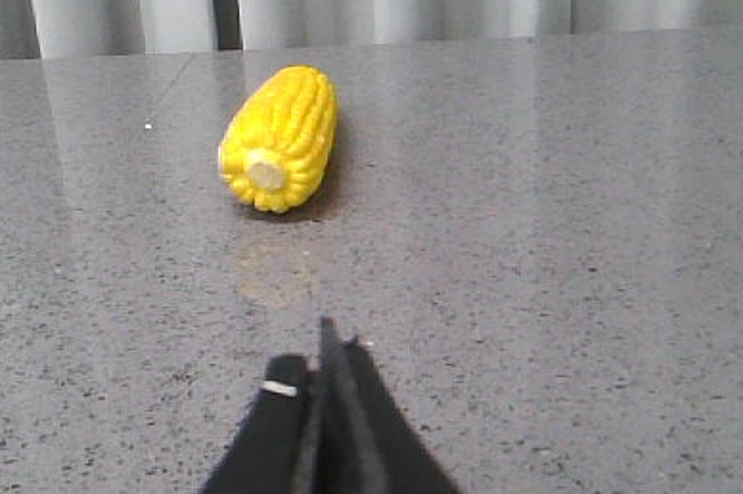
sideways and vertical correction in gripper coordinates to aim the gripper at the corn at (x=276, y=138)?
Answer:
left: 1.9 cm / down: 7.0 cm
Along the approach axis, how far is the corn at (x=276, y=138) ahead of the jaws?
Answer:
31.3 cm
